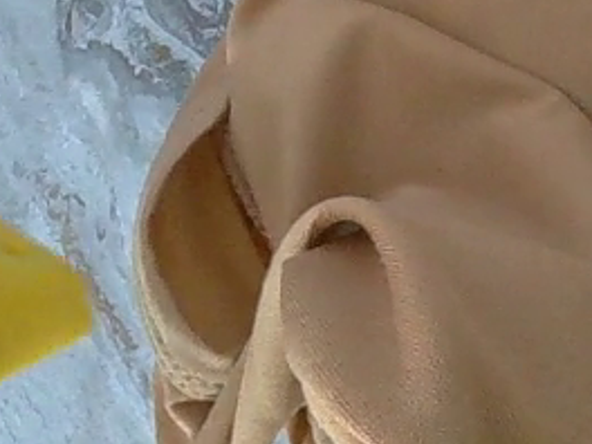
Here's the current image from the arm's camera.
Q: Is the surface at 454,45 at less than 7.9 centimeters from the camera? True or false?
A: False.
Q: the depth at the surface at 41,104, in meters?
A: 0.304 meters.
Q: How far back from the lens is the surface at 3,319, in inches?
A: 6.8 inches.
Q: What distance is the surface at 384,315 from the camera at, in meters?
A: 0.106 meters.
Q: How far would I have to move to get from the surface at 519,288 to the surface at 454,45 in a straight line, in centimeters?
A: 6.8 centimeters.
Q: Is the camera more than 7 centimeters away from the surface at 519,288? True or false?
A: True.
